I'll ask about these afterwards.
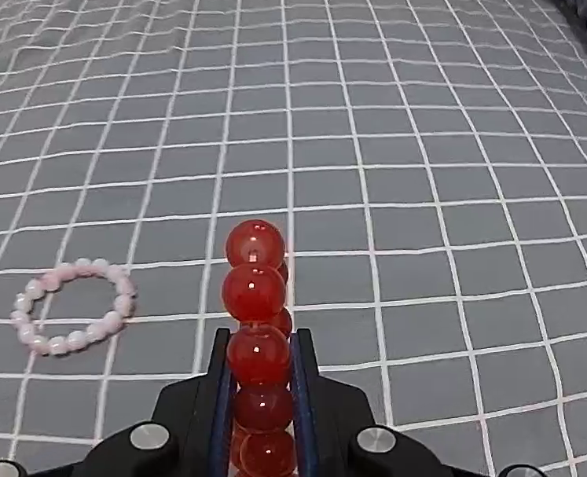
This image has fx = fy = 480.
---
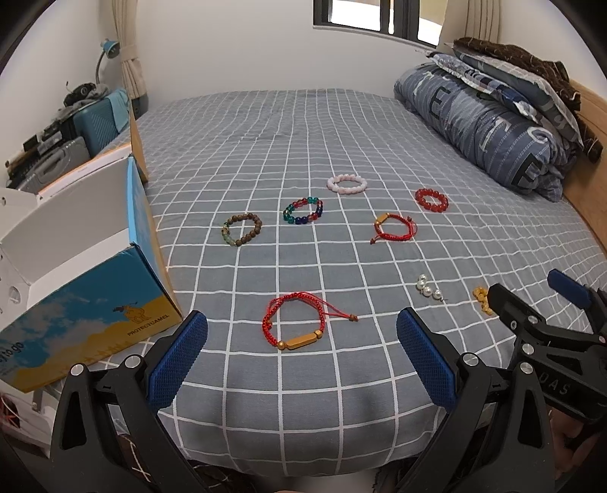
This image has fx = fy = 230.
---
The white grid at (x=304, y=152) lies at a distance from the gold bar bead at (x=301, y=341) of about 48.0cm.
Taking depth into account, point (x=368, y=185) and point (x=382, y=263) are 20.2cm apart.
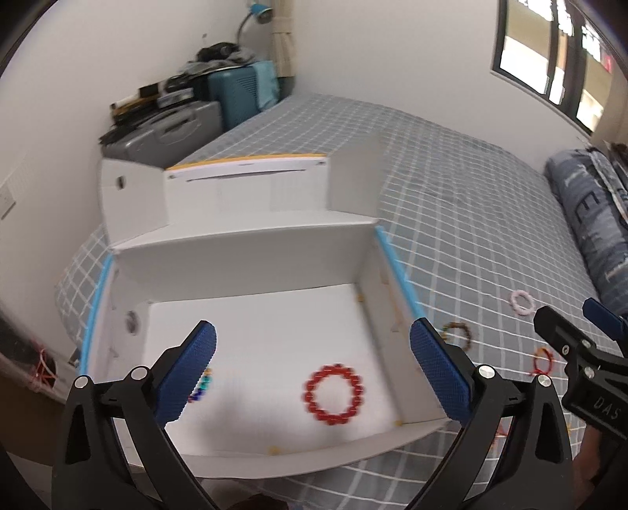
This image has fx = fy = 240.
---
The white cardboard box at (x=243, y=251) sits 27.5cm from the camera.
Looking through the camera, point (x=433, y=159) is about 74.8cm away.
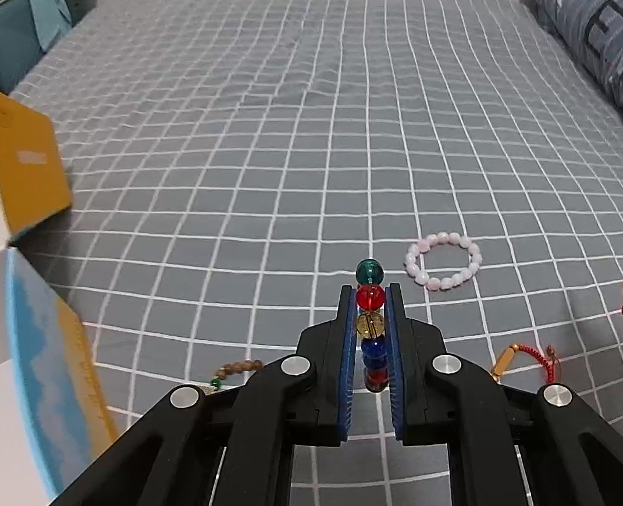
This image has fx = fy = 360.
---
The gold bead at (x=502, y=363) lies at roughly 25.5cm from the camera.
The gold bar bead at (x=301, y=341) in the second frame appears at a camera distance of 20.3cm.
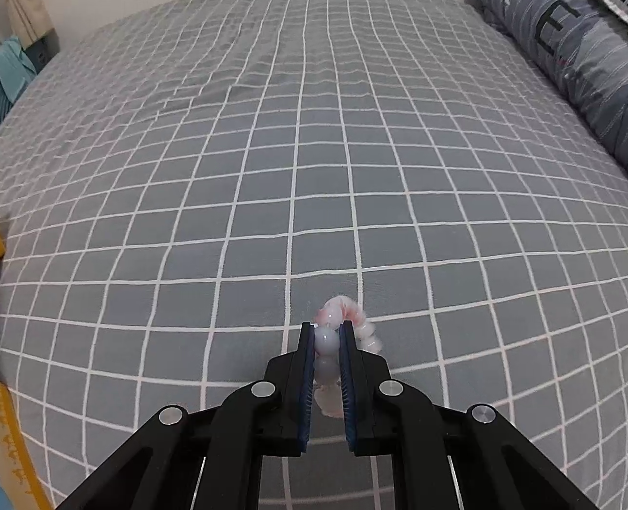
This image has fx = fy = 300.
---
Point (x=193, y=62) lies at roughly 43.1cm from the camera.
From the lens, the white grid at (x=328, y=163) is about 27.3cm away.
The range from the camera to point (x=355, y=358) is 8.8cm.
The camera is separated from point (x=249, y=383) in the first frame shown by 9.8cm.
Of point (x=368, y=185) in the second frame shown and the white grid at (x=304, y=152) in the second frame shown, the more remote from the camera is the white grid at (x=304, y=152) in the second frame shown.
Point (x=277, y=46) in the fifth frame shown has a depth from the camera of 44.2cm.
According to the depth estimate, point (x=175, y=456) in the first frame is 7.1cm from the camera.
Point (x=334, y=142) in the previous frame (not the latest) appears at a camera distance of 45.3cm.
